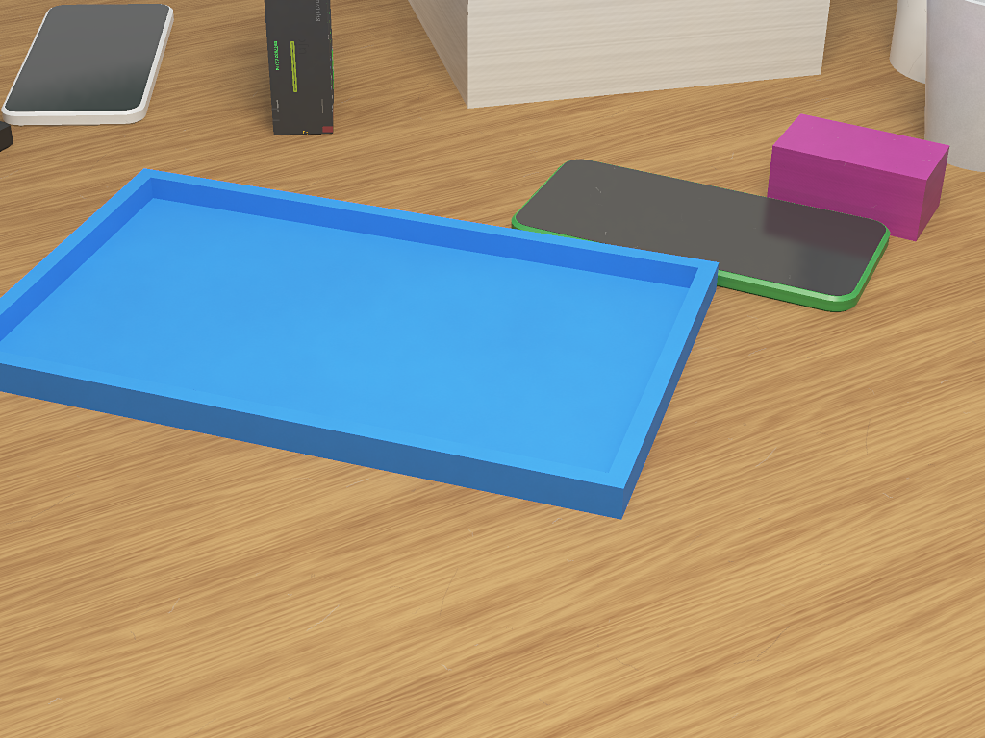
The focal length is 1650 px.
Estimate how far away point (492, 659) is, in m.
0.526
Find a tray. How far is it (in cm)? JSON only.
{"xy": [363, 336], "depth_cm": 67.9}
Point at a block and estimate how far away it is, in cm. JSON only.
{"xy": [859, 173], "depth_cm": 75.2}
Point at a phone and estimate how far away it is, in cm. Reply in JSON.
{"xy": [714, 231], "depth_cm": 74.5}
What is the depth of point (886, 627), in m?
0.540
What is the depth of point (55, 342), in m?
0.673
